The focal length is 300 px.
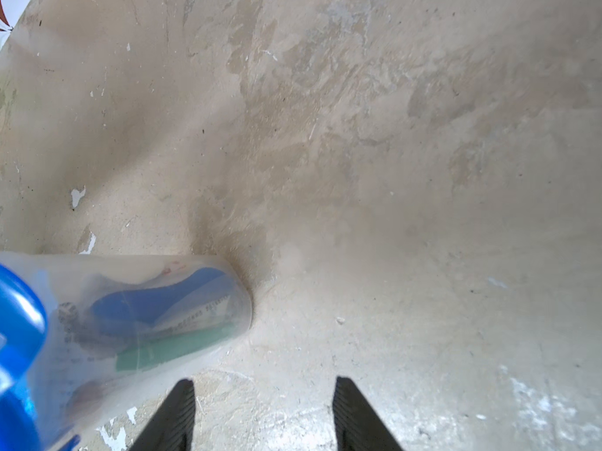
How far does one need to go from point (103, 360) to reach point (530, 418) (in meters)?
0.19

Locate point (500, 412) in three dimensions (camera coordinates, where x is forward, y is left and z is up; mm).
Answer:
(157, -94, -84)

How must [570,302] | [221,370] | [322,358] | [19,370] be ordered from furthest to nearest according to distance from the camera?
[221,370] → [322,358] → [570,302] → [19,370]

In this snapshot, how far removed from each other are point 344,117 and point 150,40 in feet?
0.72

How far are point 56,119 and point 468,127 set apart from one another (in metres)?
0.44

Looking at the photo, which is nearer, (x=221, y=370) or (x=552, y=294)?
(x=552, y=294)

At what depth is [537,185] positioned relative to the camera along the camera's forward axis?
157mm

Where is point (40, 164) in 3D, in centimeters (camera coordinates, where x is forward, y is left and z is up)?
(35.0, 34.8, 7.6)

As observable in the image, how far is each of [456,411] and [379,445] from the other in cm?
12.0

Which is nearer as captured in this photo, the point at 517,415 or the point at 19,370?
the point at 19,370

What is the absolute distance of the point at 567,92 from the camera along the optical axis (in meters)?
0.15

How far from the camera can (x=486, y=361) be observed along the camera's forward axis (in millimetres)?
160

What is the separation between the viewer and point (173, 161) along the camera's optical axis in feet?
0.82

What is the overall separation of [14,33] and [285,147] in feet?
1.74

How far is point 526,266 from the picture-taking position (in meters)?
0.16

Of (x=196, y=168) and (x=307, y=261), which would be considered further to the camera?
(x=196, y=168)

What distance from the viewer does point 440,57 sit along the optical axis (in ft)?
0.58

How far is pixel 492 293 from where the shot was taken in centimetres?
16.1

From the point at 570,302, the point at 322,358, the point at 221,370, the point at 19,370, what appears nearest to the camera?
the point at 19,370

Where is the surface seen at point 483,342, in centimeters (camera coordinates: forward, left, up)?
(16.1, -8.9, -5.4)

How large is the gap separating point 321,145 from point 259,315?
0.12 meters

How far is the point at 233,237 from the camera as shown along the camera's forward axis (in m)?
0.22

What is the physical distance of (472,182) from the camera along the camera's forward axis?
0.17 m
